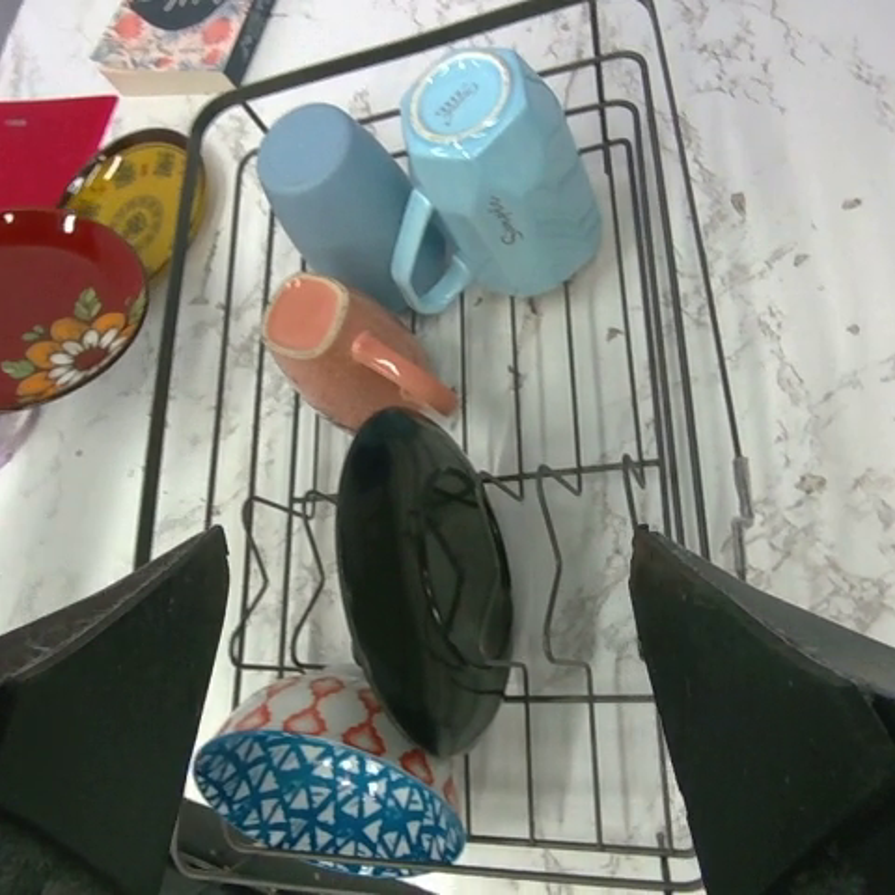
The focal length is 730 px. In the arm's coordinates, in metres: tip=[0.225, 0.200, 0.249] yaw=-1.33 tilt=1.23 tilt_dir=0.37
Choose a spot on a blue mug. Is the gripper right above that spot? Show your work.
Blue mug: pixel (500, 172)
Where the gripper would land: (603, 641)
Gap right in the picture ~ -0.010 m
Gap up in the picture ~ 0.190 m
Picture right, in the arm's axes = (cos(yaw), sin(yaw)) = (cos(-1.33), sin(-1.33)) = (0.238, -0.971)
Picture up, in the arm's axes = (-sin(yaw), cos(yaw)) = (0.971, 0.238)
Move = gap right * picture right + gap up * picture up = -0.010 * (0.238, -0.971) + 0.190 * (0.971, 0.238) = (0.182, 0.055) m
New position = tip + move = (0.225, 0.200) + (0.182, 0.055) = (0.407, 0.255) m
Distance to move = sqrt(0.182**2 + 0.055**2) = 0.190 m
Lined up (within 0.02 m)? 0.190 >= 0.02, so no
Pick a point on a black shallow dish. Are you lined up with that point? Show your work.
Black shallow dish: pixel (426, 577)
Where the gripper would land: (603, 641)
Gap right in the picture ~ -0.048 m
Gap up in the picture ~ 0.017 m
Picture right, in the arm's axes = (cos(yaw), sin(yaw)) = (cos(-1.33), sin(-1.33)) = (0.238, -0.971)
Picture up, in the arm's axes = (-sin(yaw), cos(yaw)) = (0.971, 0.238)
Move = gap right * picture right + gap up * picture up = -0.048 * (0.238, -0.971) + 0.017 * (0.971, 0.238) = (0.005, 0.051) m
New position = tip + move = (0.225, 0.200) + (0.005, 0.051) = (0.230, 0.251) m
Distance to move = sqrt(0.005**2 + 0.051**2) = 0.051 m
Lined up (within 0.02 m)? 0.051 >= 0.02, so no
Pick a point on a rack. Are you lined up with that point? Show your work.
Rack: pixel (592, 383)
Where the gripper would land: (603, 641)
Gap right in the picture ~ 0.006 m
Gap up in the picture ~ 0.137 m
Picture right, in the arm's axes = (cos(yaw), sin(yaw)) = (cos(-1.33), sin(-1.33)) = (0.238, -0.971)
Picture up, in the arm's axes = (-sin(yaw), cos(yaw)) = (0.971, 0.238)
Move = gap right * picture right + gap up * picture up = 0.006 * (0.238, -0.971) + 0.137 * (0.971, 0.238) = (0.134, 0.027) m
New position = tip + move = (0.225, 0.200) + (0.134, 0.027) = (0.359, 0.227) m
Distance to move = sqrt(0.134**2 + 0.027**2) = 0.137 m
Lined up (within 0.02 m)? 0.137 >= 0.02, so no
